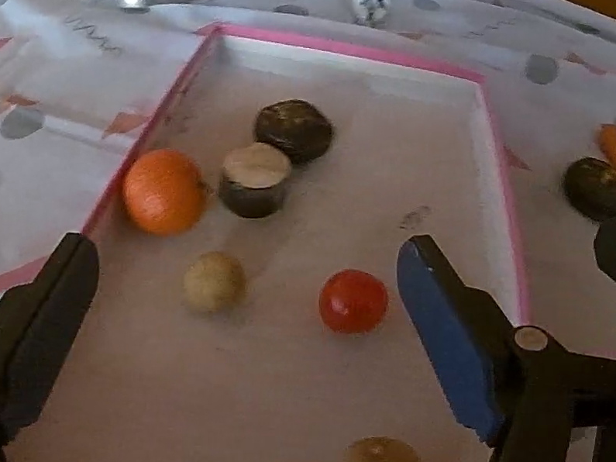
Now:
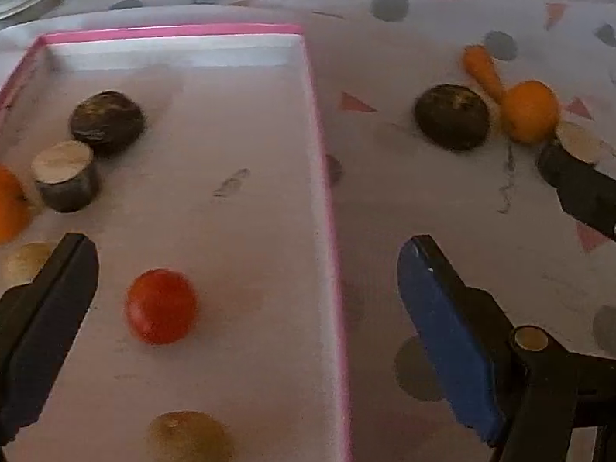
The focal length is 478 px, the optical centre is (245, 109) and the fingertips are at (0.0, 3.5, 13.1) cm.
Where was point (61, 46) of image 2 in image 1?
[237, 39]
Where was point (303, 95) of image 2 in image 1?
[483, 144]
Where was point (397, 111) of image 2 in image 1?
[549, 174]
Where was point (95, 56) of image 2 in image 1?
[267, 58]
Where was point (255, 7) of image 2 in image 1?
[424, 43]
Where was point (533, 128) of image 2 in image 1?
out of view
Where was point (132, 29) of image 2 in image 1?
[315, 39]
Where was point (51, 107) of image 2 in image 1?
[218, 100]
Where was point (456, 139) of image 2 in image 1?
[596, 212]
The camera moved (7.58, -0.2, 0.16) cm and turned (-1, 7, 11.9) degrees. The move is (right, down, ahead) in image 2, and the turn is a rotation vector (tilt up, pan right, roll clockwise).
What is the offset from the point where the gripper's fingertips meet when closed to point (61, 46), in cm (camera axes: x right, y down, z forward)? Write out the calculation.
Same point in image 1: (237, 39)
Lens distortion: too large to triangulate
Estimated depth ≈ 32.1 cm
Right of the camera ≈ -13.1 cm
Down from the camera ≈ -4.5 cm
From the fingertips = (right, down, depth) − fingertips = (-13.1, -4.5, 32.1) − (0.0, 3.5, 13.1) = (-13.1, -8.0, 19.0) cm
Between the fingers? no
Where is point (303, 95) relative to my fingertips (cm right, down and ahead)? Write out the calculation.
Same point in image 1: (483, 144)
Lens distortion: too large to triangulate
Estimated depth ≈ 29.1 cm
Right of the camera = (x − centre x) × depth ÷ focal length = (303 − 245) × 29.1 ÷ 478 = 3.5 cm
Down from the camera = (y − centre y) × depth ÷ focal length = (95 − 109) × 29.1 ÷ 478 = -0.9 cm
From the fingertips = (right, down, depth) − fingertips = (3.5, -0.9, 29.1) − (0.0, 3.5, 13.1) = (3.5, -4.4, 16.0) cm
Between the fingers? no
